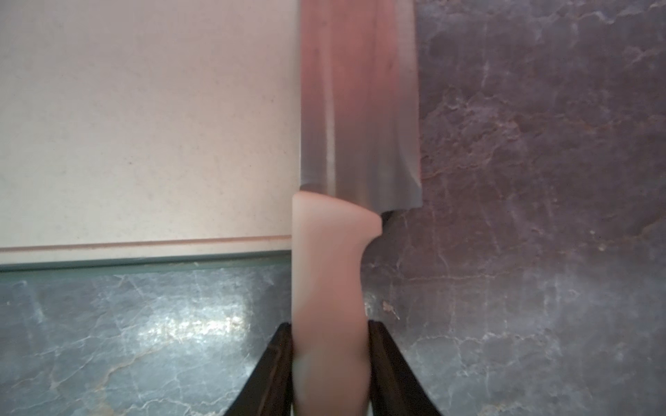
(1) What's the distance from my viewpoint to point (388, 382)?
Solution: about 68 mm
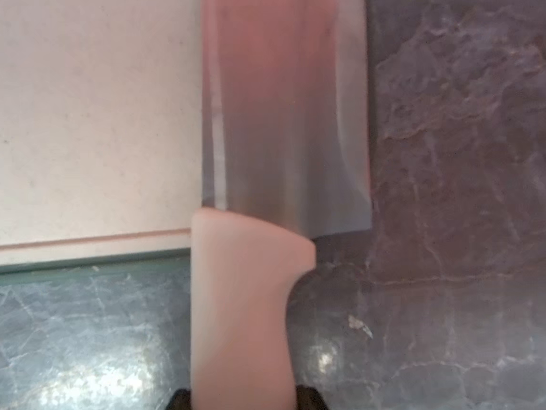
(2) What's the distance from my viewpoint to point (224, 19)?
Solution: about 105 mm
